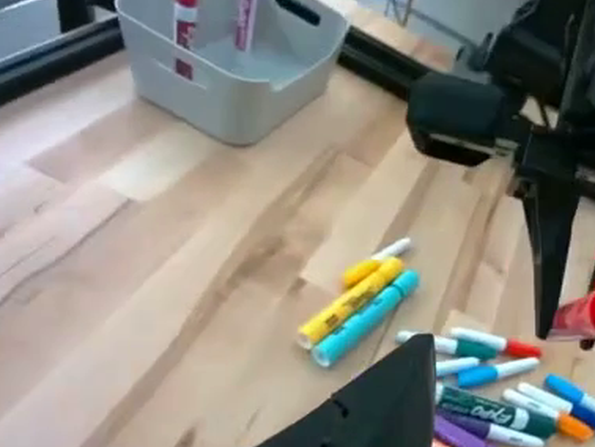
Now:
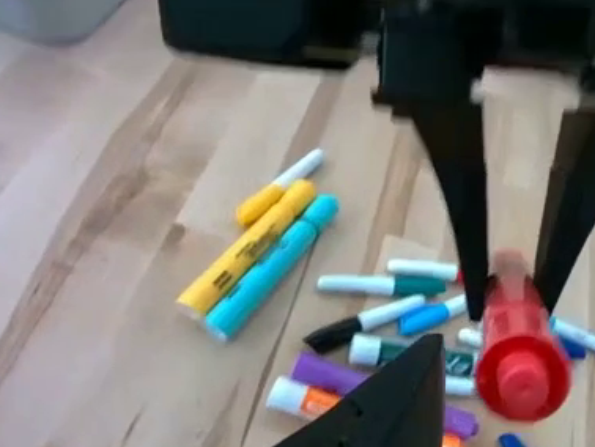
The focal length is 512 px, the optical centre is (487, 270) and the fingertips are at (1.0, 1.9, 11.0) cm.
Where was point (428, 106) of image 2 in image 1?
[552, 181]
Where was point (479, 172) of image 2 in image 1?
[567, 234]
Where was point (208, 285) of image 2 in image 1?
[321, 323]
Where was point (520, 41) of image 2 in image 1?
out of view
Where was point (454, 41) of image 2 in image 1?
[570, 146]
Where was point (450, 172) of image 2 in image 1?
[551, 228]
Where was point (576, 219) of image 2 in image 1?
out of view
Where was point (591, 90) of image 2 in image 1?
out of view
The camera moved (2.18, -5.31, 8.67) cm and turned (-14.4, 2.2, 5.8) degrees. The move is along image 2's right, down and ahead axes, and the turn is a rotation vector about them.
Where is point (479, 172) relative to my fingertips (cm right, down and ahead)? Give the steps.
Same point in image 1: (567, 234)
Lens distortion: small
Without the rotation = (567, 234) rotated by (14.4, -2.2, -5.8) degrees = (540, 93)
Parallax in y = 93 - 172 = -79 px
Pixels from centre = 93 - 270 = -177 px
Depth = (focal length * move down - pixels from centre * move ahead) / parallax = (512 * (-5.31) - (-177) * 8.67) / (-79) = (-2718.72 - (-1534.59)) / (-79) = -1184.13 / (-79) = 15.0 cm
Right of the camera = (x - centre x) * depth / focal length = (479 - 487) * 15.0 / 512 = -0.2 cm
Down from the camera = (y - centre y) * depth / focal length = (172 - 270) * 15.0 / 512 = -2.9 cm
From the fingertips = (right, down, depth) - fingertips = (-0.2, -2.9, 15.0) - (1.0, 1.9, 11.0) = (-1.2, -4.8, 4.0) cm
If I closed now, would that point be between the fingertips? no
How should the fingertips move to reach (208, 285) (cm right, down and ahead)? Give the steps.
Same point in image 1: (321, 323)
Lens distortion: small
Without the rotation = (321, 323) rotated by (14.4, -2.2, -5.8) degrees = (298, 212)
Parallax in x = 298 - 208 = 90 px
Pixels from centre = 298 - 487 = -189 px
Depth = (focal length * move right - pixels from centre * move ahead) / parallax = (512 * 2.18 - (-189) * 8.67) / 90 = (1116.16 - (-1638.63)) / 90 = 2754.79 / 90 = 30.6 cm
Right of the camera ≈ -16.8 cm
Down from the camera ≈ 0.9 cm
From the fingertips = (right, down, depth) - fingertips = (-16.8, 0.9, 30.6) - (1.0, 1.9, 11.0) = (-17.8, -1.0, 19.6) cm
If I closed now, would that point be between the fingertips? no
